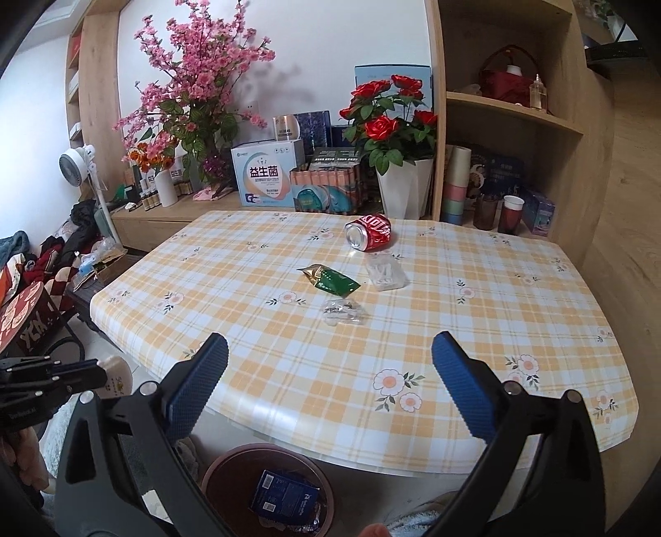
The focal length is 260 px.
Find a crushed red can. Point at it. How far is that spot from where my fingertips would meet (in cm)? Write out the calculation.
Where the fingertips would meet: pixel (333, 335), depth ~ 12.9 cm
Crushed red can: pixel (370, 231), depth ~ 54.5 cm
Ahead = object depth - fingertip depth = 54.5 - 12.9 = 41.6 cm
Right of the fingertips ~ 8.4 cm
Down from the fingertips ~ -10.8 cm
Straight-line distance = sqrt(ahead**2 + right**2 + down**2) = sqrt(41.6**2 + 8.4**2 + (-10.8)**2) = 43.8 cm
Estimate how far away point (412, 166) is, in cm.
60.2
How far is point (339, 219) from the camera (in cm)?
69.8
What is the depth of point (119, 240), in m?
1.363
